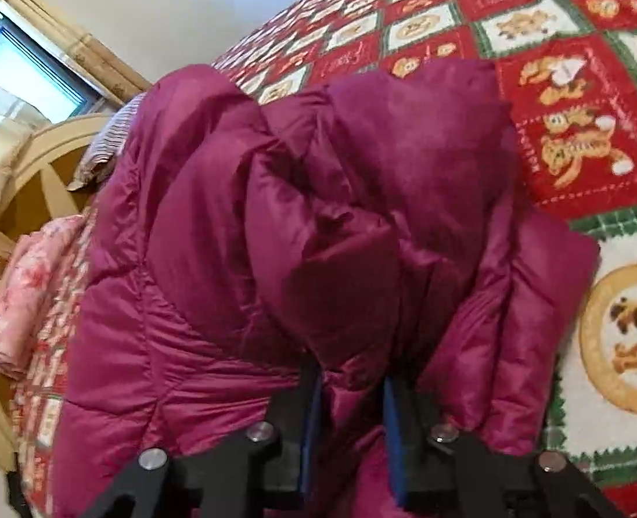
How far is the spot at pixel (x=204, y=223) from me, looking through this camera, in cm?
About 12.0 cm

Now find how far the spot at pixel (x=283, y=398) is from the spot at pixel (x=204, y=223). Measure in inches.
About 2.5 in

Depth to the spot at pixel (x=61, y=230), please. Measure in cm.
About 91.7 cm

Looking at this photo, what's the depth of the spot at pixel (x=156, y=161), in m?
About 0.137 m

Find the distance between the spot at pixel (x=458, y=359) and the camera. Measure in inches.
About 3.9 in

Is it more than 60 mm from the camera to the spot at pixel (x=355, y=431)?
Yes

